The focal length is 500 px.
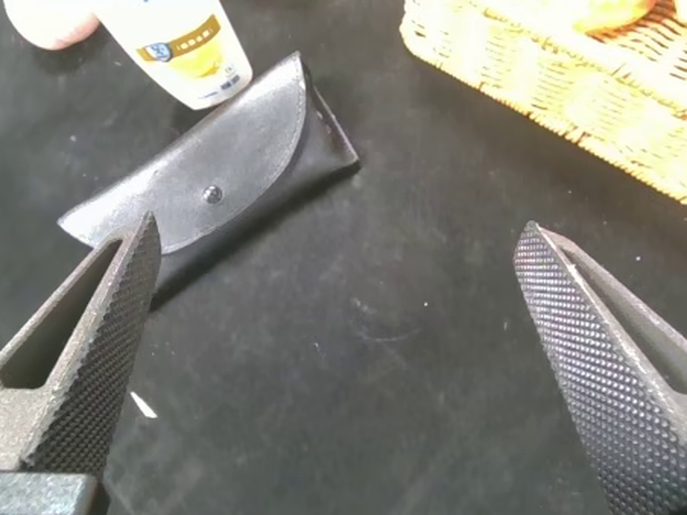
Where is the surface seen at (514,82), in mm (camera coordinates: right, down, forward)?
(91, -93, 272)

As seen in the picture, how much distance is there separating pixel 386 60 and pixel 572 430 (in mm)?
231

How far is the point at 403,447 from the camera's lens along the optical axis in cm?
24.8

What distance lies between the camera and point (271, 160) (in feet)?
0.867

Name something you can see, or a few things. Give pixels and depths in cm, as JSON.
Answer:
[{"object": "case", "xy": [219, 172], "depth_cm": 26.4}]

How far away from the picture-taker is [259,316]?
0.898ft

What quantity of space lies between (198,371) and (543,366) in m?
0.179

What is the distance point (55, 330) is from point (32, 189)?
29.1 cm

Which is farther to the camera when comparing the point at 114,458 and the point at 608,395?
the point at 114,458

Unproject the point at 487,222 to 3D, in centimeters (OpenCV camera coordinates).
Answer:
(7.7, -1.9, 27.4)

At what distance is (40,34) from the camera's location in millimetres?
335

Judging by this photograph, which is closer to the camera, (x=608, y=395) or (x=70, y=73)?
(x=608, y=395)

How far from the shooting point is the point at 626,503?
0.295 ft

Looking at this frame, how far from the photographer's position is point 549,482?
0.772 feet

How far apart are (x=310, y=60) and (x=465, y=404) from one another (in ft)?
0.746

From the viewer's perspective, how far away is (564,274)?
0.113 meters

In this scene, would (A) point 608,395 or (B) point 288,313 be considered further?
(B) point 288,313

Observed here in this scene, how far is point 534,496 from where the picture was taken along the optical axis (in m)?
0.235
